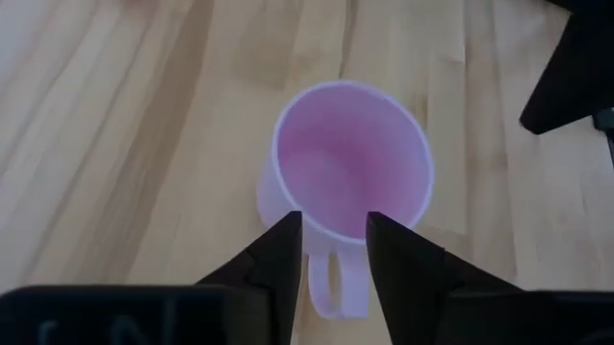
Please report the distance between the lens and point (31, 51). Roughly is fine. 0.21 m
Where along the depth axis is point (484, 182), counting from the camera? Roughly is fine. 0.29 m
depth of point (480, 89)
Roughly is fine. 0.33 m
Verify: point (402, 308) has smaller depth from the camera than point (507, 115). yes
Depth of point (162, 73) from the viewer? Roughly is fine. 0.24 m
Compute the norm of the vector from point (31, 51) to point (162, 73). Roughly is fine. 0.08 m
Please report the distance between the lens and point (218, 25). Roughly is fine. 0.27 m
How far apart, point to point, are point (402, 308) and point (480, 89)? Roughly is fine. 0.33 m
